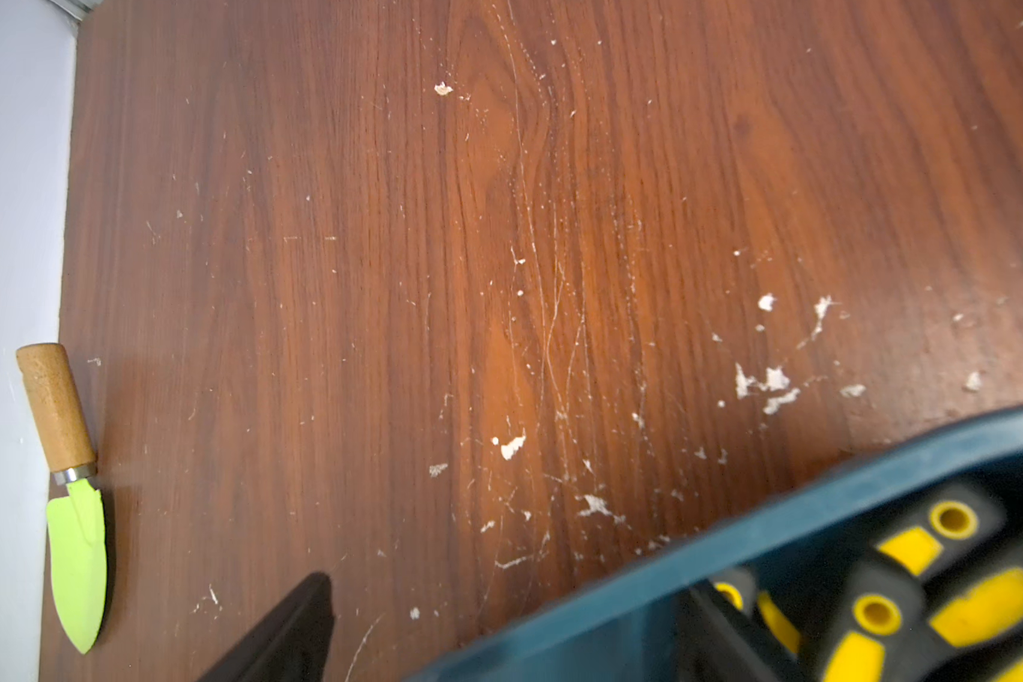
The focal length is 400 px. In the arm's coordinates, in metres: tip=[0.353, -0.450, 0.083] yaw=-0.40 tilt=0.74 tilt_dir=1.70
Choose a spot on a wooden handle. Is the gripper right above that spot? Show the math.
Wooden handle: pixel (57, 410)
Spot straight below the gripper: (566, 522)
Gap right in the picture ≈ -0.323 m
Gap up in the picture ≈ 0.043 m
Picture right, in the arm's axes = (cos(yaw), sin(yaw)) = (cos(-0.40), sin(-0.40)) = (0.921, -0.389)
Picture up, in the arm's axes = (-sin(yaw), cos(yaw)) = (0.389, 0.921)
Move = gap right × picture right + gap up × picture up = -0.323 × (0.921, -0.389) + 0.043 × (0.389, 0.921) = (-0.281, 0.165) m
New position = tip + move = (0.353, -0.450) + (-0.281, 0.165) = (0.072, -0.285) m
Distance to move = √((-0.281)² + 0.165²) = 0.326 m
Lined up (within 0.02 m)? 0.326 ≥ 0.02, so no
